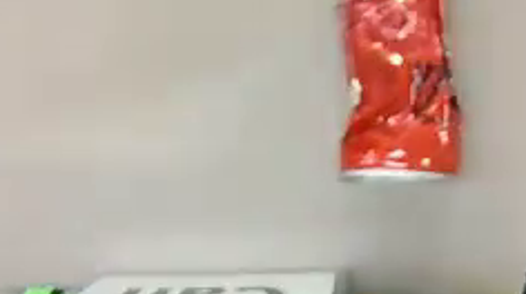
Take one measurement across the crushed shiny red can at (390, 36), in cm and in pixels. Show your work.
True span ≈ 4.3 cm
Edges: (343, 37), (443, 36)
Span in the image = √((443 - 343)² + (37 - 36)²) = 100 px
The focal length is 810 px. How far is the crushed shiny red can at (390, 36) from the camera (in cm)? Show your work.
Distance from the camera = focal length · true span / span in the image = 810 · 4.3 / 100 = 34.8 cm
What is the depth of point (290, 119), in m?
0.38
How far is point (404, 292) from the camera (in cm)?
35.4
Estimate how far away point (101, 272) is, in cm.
37.2
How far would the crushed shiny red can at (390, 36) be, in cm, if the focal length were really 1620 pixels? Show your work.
Distance from the camera = focal length · true span / span in the image = 1620 · 4.3 / 100 = 69.7 cm
